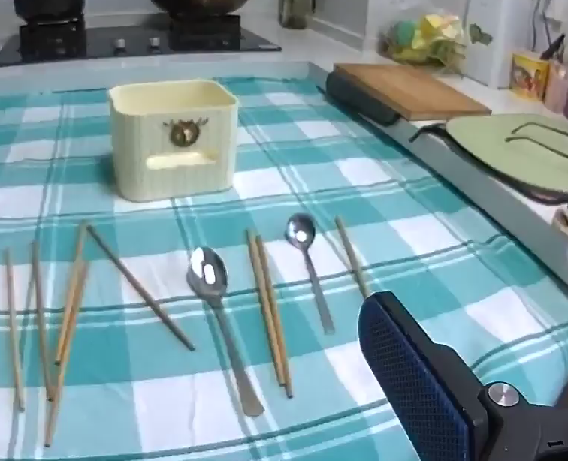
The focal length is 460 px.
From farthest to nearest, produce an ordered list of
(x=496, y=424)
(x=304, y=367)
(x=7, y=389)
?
(x=304, y=367)
(x=7, y=389)
(x=496, y=424)

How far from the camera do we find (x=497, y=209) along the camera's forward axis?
608 millimetres

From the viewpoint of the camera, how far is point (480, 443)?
7.2 cm

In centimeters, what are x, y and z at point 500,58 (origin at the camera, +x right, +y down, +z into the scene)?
(56.8, -39.3, 102.5)

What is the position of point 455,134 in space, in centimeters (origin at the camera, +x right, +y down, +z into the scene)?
(27.9, -13.9, 69.5)

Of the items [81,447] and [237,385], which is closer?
[81,447]

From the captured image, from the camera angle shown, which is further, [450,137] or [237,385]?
[450,137]

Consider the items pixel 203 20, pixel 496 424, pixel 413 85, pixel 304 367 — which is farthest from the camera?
pixel 203 20

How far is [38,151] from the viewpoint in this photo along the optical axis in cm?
66.4

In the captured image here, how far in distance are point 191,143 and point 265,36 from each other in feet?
2.83

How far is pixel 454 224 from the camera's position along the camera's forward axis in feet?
2.04

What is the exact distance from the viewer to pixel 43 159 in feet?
2.12

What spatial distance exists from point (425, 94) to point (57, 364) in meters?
0.78

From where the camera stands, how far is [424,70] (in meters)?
1.11

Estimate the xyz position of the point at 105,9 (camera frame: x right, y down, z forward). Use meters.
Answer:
(-0.563, -0.726, 1.314)

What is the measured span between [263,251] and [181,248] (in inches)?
3.65

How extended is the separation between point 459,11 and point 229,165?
2.878 ft

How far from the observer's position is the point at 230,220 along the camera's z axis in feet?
1.89

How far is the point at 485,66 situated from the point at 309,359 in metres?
0.97

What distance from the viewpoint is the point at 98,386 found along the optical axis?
342mm

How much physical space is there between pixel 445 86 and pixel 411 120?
234 millimetres

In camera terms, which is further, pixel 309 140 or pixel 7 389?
pixel 309 140

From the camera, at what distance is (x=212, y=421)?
1.103ft
